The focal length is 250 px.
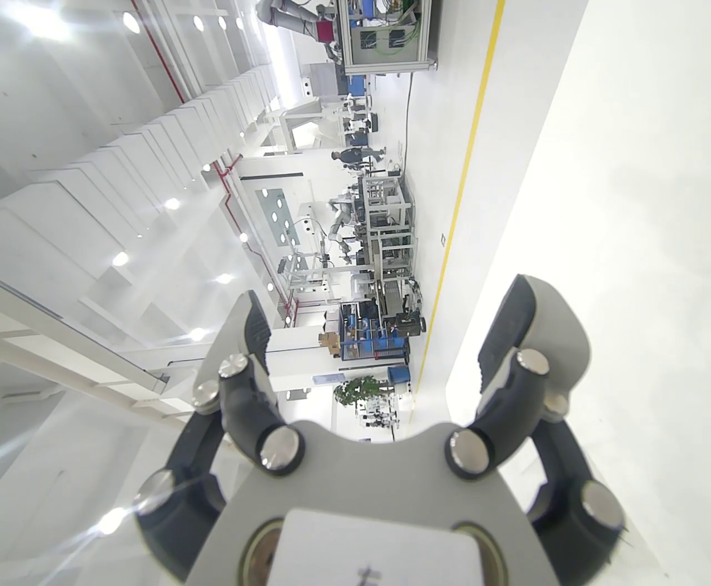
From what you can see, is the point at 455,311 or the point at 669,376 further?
the point at 455,311

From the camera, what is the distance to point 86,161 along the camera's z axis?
3.781m

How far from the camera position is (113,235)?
13.490 feet

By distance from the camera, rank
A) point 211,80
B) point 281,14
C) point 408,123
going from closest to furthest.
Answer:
point 281,14, point 408,123, point 211,80

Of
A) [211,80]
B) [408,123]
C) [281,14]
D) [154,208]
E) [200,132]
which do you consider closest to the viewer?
[281,14]

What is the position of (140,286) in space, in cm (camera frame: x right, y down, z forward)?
(-453.3, 22.7, 475.3)

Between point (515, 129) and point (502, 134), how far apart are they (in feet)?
0.428

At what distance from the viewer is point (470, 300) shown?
224.0 cm

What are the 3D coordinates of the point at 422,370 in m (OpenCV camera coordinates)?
(0.866, 1.837, 4.689)

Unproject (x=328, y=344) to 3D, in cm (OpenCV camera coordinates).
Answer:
(-120.8, 175.1, 613.3)

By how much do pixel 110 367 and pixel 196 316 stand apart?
2284mm

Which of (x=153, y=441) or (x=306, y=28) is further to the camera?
(x=153, y=441)

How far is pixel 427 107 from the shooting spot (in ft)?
9.629

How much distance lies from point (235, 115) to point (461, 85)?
7.574 metres

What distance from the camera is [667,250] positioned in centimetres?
18.9

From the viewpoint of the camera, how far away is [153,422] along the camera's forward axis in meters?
5.260

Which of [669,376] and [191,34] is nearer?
[669,376]

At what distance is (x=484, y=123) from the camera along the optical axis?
68.03 inches

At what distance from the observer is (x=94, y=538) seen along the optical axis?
3975 mm

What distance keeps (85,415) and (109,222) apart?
326.8cm

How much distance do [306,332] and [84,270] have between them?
4.280 meters

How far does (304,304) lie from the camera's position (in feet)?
30.659

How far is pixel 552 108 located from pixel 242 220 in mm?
9063
